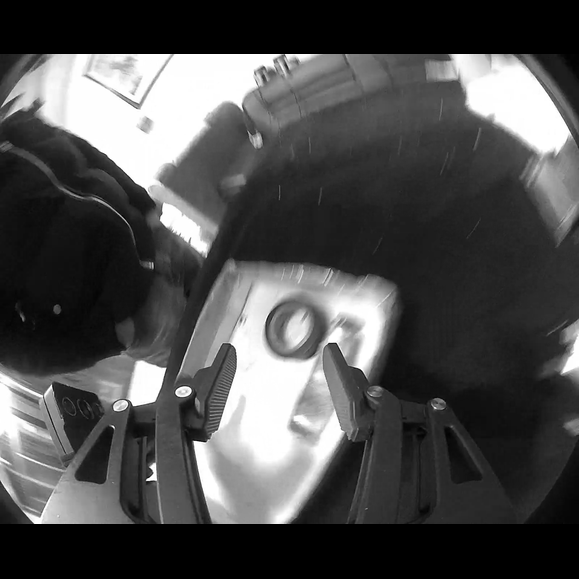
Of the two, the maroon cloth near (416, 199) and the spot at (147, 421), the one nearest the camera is the spot at (147, 421).
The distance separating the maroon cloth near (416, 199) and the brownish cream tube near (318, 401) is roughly 225 mm.
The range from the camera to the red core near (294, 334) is 213 mm.
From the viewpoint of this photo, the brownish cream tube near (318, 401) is 173 mm away.
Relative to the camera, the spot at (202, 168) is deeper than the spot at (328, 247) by 906 mm.
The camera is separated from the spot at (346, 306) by 186 mm.
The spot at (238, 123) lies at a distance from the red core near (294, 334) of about 1692 mm.
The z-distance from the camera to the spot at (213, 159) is 1194 mm.
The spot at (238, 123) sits 1277 mm from the camera.
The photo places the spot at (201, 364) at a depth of 242 mm.
